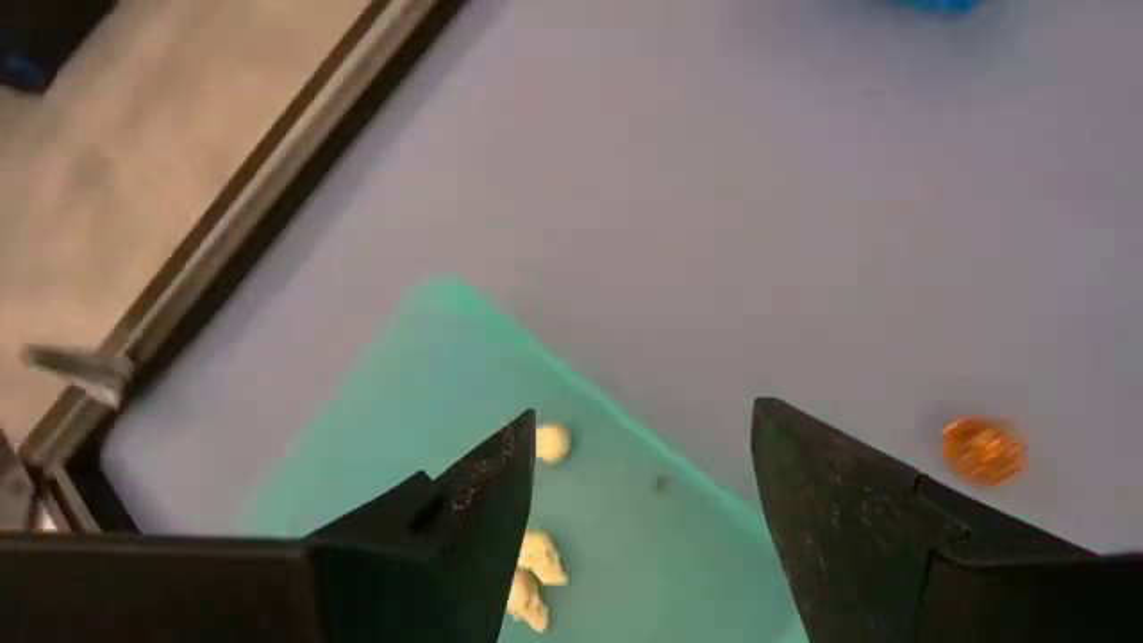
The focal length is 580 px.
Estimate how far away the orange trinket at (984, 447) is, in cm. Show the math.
Real size ≈ 2.4 cm
Opposite edges: (984, 417), (984, 484)
Size in the image = 484 - 417 = 67 px
Depth = focal length × real size / size in the image = 580 × 2.4 / 67 = 20.8 cm
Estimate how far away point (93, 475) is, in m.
0.319
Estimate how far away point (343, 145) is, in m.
0.336
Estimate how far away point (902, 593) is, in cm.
6.2
